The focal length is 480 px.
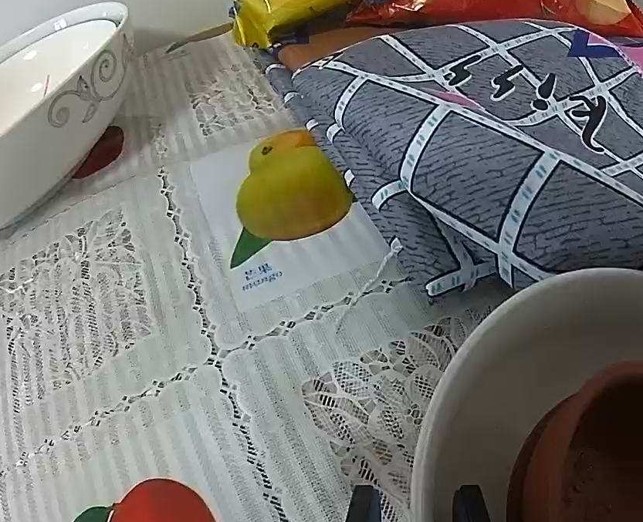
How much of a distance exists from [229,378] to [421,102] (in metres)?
0.12

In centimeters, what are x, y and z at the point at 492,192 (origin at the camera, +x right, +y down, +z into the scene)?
(5.0, -2.2, 13.6)

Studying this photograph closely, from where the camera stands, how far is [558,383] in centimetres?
11.1

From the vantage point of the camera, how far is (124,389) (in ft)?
0.55

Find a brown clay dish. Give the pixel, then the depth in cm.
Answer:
(630,493), 9.5 cm

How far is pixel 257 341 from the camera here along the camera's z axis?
6.79 inches

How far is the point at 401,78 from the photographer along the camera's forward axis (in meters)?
0.19

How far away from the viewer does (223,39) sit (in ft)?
1.11

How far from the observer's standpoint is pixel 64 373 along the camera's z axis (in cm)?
17.7

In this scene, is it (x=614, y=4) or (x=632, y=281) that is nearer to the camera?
(x=632, y=281)

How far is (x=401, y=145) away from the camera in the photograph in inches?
6.32

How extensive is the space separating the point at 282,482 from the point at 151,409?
0.189 ft

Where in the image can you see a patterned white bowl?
(5, 130)

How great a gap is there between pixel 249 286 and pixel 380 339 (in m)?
0.06

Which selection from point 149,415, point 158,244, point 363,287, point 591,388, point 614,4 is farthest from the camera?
point 614,4

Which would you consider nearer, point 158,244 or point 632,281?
point 632,281

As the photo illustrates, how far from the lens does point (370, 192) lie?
183 mm

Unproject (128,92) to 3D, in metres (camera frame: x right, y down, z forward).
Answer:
(-0.140, -0.127, 0.308)

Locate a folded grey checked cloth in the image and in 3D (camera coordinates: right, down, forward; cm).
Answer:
[545, 153], at (6.3, -3.5, 12.8)

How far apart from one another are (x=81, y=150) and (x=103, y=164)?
1.12 inches
